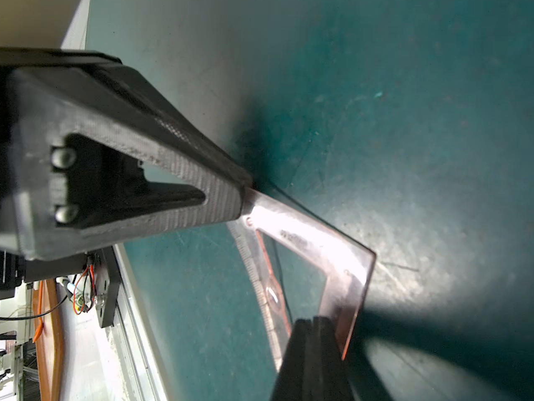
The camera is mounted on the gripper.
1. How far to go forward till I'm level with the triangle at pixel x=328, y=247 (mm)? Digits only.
17
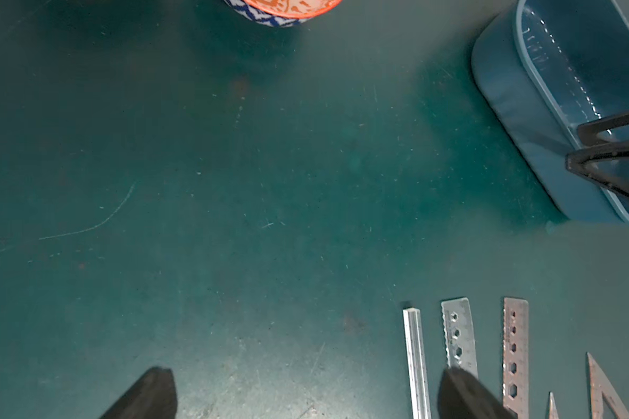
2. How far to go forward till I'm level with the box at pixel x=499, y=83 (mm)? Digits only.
281
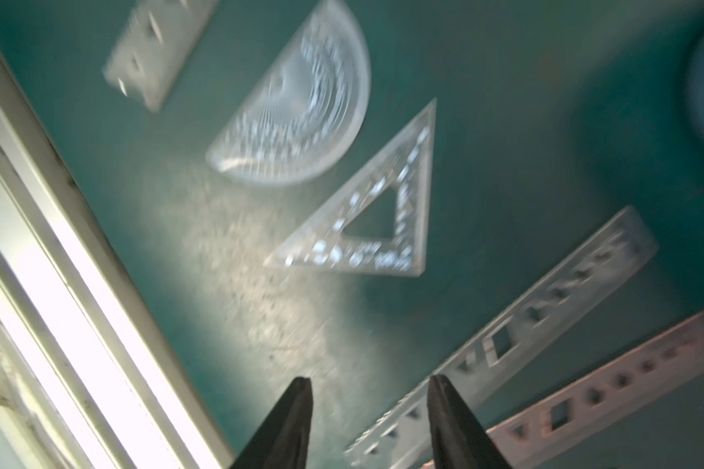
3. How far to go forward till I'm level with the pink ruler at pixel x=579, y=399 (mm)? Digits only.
51
